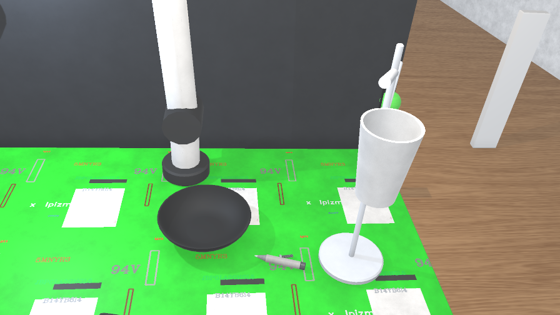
camera range to point (523,59):
239.3 centimetres.
farther item, the bowl @ (204,217) vs the cup @ (385,155):
The bowl.
range to the marker @ (282,261):
93.1 centimetres.
viewer distance to point (243,257):
95.0 centimetres.
depth of point (272,262):
93.6 centimetres.
